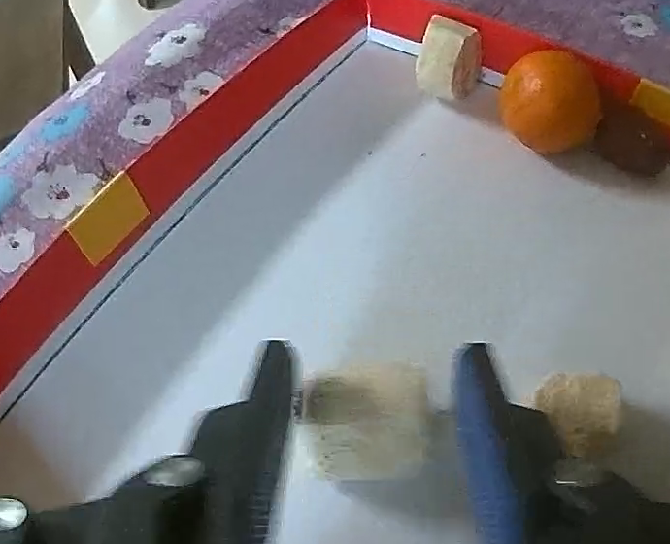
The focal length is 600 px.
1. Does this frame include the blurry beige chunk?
Yes.
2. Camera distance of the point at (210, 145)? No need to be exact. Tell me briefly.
The point at (210, 145) sits about 19 cm away.
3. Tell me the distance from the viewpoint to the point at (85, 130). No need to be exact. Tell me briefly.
Roughly 21 cm.
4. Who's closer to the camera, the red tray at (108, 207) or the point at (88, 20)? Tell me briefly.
The red tray at (108, 207), I think.
